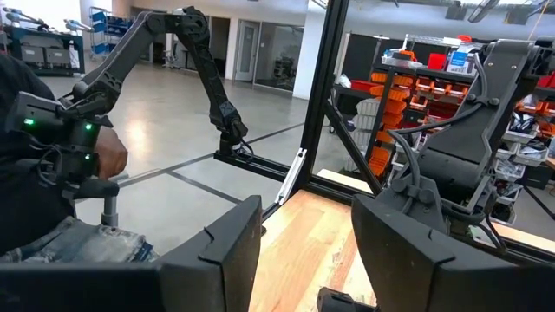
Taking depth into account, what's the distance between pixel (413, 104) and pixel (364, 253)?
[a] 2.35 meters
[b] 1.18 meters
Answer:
a
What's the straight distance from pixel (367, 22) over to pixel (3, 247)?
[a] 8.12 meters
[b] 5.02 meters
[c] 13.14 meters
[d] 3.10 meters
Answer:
b
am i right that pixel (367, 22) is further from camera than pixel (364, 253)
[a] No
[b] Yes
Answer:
b
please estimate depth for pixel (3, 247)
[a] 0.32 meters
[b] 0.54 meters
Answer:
b
